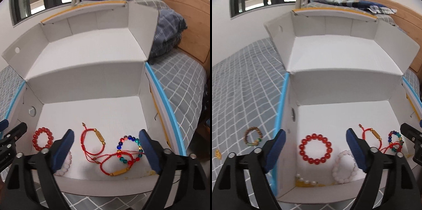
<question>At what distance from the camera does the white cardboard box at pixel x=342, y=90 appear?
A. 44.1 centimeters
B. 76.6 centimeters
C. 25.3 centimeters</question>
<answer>C</answer>
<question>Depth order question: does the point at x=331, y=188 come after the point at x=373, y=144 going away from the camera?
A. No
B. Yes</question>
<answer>A</answer>
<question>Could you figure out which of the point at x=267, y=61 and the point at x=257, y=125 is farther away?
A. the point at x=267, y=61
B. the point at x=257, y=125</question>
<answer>A</answer>
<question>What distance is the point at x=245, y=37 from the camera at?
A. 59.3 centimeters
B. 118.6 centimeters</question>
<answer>A</answer>
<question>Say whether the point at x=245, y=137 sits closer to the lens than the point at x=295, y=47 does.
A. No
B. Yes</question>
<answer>B</answer>
